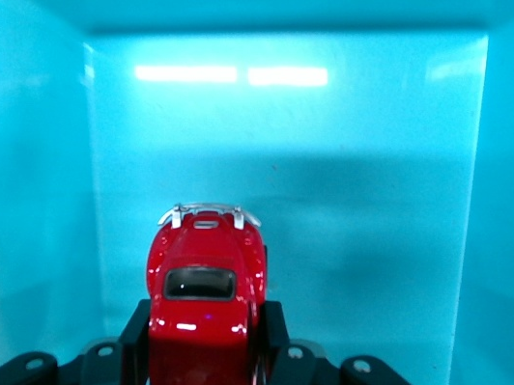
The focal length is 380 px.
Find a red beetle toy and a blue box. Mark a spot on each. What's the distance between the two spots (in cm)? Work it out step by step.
Red beetle toy: at (204, 320), depth ≈ 11.6 cm
Blue box: at (13, 196), depth ≈ 16.3 cm
Difference in the image plane ≈ 9.6 cm
Depth difference = 16.3 - 11.6 = 4.7 cm
Total distance = √(difference in the image plane² + depth difference²) = √(9.6² + 4.7²) = 10.7 cm
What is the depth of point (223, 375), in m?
0.115
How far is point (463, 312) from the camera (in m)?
0.214
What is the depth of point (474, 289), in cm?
20.4
